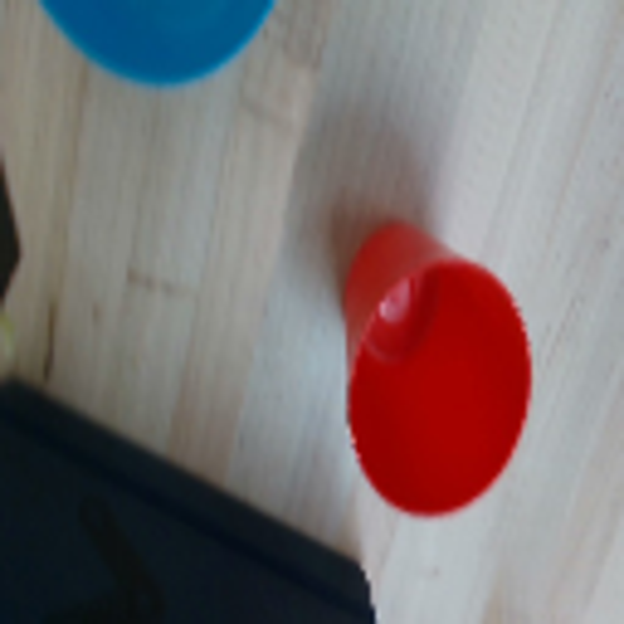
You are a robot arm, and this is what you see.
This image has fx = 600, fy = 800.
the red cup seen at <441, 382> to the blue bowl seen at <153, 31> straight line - 6.7 inches
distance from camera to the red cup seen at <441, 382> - 10.9 inches
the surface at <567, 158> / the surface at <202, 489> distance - 8.3 inches
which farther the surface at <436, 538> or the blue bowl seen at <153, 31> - the surface at <436, 538>
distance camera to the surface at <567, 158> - 11.3 inches
